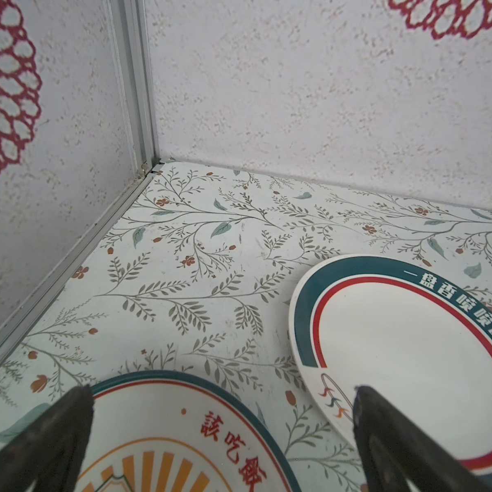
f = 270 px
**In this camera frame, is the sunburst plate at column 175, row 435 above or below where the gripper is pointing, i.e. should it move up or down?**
Down, as the camera sees it.

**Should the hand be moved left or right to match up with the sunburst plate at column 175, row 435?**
Left, no doubt.

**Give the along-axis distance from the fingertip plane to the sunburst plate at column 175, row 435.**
About 4.2 cm, forward only.

